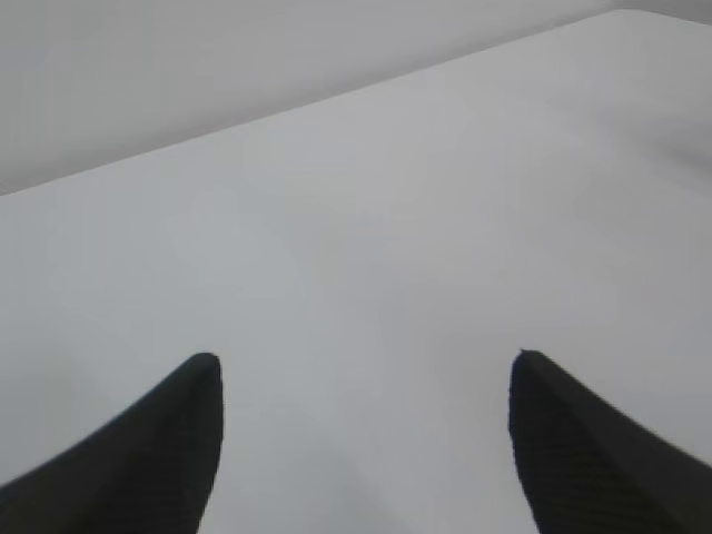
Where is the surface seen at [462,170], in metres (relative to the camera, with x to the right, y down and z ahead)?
(0.072, -0.053, 0.371)

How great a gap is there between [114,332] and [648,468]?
0.23 metres

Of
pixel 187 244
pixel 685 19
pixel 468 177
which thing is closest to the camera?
pixel 187 244

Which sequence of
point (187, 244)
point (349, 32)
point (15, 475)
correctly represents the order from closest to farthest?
point (15, 475) → point (187, 244) → point (349, 32)

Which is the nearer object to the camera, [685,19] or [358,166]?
[358,166]

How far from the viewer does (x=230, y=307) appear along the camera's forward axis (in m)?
0.27

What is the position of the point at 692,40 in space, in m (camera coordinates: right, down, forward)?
(0.359, -0.223, 0.589)

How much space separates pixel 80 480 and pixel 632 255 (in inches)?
11.34

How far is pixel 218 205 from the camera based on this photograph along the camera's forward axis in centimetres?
33.9

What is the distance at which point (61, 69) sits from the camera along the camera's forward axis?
35.0 centimetres

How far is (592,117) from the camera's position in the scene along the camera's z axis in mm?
434

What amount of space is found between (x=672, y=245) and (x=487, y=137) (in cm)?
15.5

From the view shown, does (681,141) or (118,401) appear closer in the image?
(118,401)

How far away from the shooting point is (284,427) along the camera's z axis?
0.21 meters

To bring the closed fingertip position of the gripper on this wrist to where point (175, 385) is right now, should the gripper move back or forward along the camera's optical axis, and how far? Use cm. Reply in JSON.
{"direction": "back", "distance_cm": 2.0}

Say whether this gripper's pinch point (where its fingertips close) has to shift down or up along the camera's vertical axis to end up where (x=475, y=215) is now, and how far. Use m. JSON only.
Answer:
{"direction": "up", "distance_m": 0.052}

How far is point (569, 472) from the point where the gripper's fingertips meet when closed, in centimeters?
4.5

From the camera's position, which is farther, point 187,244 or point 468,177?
point 468,177

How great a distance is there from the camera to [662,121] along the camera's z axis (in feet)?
1.40

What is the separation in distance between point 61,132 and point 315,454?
0.29 metres

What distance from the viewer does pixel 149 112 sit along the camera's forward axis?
40.2cm

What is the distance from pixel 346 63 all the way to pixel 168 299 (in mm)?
303

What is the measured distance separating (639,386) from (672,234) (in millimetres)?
122

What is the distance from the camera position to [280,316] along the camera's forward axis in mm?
260

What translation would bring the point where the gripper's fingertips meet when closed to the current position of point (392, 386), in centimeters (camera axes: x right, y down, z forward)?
(1.3, 2.5, 10.6)

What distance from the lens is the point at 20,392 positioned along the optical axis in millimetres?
226

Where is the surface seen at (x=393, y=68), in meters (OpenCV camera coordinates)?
(0.036, -0.174, 0.528)
